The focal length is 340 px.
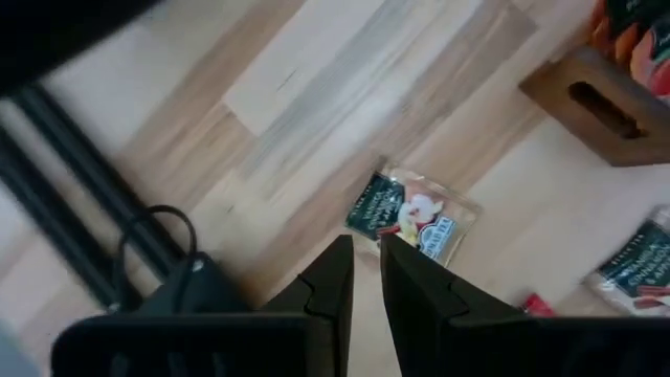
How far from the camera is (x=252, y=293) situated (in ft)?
0.837

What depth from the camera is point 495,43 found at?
0.712 feet

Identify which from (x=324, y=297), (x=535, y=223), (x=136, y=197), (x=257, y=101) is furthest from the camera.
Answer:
(x=136, y=197)

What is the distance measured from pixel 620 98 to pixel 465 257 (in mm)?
120

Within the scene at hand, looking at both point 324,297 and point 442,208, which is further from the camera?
point 442,208

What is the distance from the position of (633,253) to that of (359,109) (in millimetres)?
193

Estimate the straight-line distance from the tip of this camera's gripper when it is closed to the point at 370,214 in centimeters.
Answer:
12.5

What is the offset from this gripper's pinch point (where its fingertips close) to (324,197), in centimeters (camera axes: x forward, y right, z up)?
(13.3, -1.9, 1.5)

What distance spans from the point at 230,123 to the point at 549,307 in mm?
252

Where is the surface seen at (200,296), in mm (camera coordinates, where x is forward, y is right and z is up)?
(230, -93, -71)

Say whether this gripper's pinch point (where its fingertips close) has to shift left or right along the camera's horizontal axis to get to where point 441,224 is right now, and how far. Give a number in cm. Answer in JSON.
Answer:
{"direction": "right", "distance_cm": 5.9}

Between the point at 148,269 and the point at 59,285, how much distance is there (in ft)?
0.282

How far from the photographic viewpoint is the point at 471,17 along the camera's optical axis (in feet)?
0.719

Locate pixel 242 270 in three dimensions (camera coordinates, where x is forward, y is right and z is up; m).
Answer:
(0.256, -0.072, -0.060)

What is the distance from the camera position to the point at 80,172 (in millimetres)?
264

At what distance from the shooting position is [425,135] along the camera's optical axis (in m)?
0.228

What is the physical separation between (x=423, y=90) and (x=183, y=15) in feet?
0.625

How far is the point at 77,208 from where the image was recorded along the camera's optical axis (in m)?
0.272

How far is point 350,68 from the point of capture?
0.235 m

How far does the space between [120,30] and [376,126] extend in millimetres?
219

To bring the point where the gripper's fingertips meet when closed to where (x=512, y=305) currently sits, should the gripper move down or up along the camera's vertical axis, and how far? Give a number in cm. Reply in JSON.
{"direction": "down", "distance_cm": 5.5}

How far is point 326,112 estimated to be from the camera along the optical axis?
24.0 cm

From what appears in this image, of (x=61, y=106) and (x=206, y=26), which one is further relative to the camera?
(x=61, y=106)

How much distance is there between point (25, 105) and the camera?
271mm

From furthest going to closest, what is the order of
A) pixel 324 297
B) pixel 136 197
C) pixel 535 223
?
pixel 136 197, pixel 535 223, pixel 324 297

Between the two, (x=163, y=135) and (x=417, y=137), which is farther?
(x=163, y=135)

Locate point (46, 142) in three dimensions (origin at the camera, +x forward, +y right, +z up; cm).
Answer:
(27.0, -23.4, 3.9)
